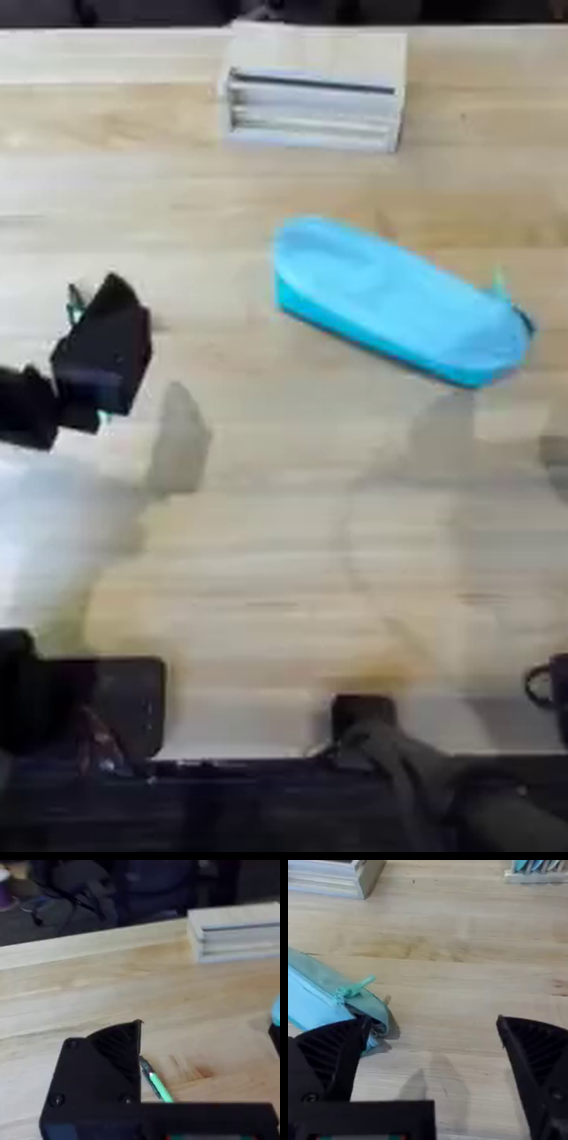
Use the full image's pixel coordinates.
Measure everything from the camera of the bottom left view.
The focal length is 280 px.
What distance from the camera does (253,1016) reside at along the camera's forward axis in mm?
420

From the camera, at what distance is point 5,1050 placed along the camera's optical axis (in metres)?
0.420

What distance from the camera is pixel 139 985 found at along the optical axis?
488mm

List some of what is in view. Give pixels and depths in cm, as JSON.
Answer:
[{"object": "green pen", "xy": [156, 1082], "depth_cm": 35.8}]

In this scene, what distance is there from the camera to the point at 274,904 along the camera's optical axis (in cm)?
55.0

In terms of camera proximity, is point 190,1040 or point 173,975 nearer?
point 190,1040

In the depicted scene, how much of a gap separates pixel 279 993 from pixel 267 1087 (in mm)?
168

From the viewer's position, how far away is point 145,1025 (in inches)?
16.87

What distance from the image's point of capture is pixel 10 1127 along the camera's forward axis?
343 mm

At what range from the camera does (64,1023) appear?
446 mm

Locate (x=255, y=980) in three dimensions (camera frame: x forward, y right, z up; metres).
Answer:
(0.472, 0.193, 0.033)

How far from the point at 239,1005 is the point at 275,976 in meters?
0.094

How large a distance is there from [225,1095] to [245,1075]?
3.9 cm

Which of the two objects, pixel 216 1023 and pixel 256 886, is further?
pixel 256 886

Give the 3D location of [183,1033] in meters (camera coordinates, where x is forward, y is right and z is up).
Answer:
(0.412, 0.063, -0.048)

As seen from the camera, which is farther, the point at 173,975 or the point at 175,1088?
the point at 173,975

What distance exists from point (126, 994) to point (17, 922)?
213.1cm

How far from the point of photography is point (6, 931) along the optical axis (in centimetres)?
221.0
